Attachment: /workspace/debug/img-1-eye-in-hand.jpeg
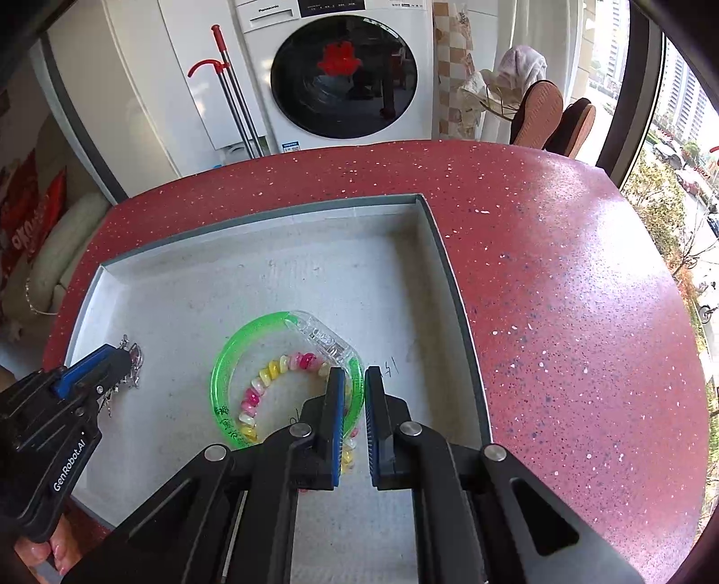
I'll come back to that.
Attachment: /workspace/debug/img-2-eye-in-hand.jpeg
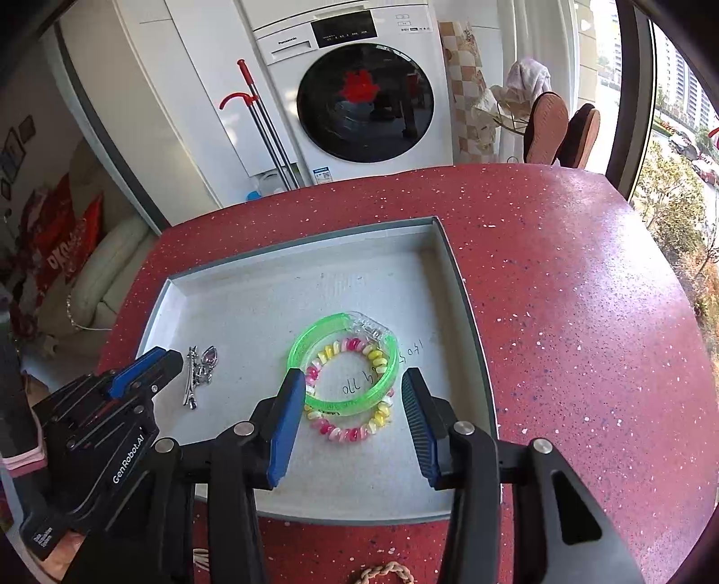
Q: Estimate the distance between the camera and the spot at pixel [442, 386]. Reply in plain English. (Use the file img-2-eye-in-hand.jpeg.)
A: About 167 mm.
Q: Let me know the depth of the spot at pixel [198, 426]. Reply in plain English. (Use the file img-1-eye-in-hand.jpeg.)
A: Close to 133 mm.
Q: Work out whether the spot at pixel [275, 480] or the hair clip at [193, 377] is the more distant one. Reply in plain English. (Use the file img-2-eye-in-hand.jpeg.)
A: Looks like the hair clip at [193, 377].
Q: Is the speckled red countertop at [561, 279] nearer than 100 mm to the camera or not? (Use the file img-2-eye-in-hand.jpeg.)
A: No
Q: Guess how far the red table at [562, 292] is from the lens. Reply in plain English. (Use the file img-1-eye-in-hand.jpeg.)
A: 154 mm from the camera.
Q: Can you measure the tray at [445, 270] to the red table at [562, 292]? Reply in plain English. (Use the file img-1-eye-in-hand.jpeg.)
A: The distance is about 104 mm.
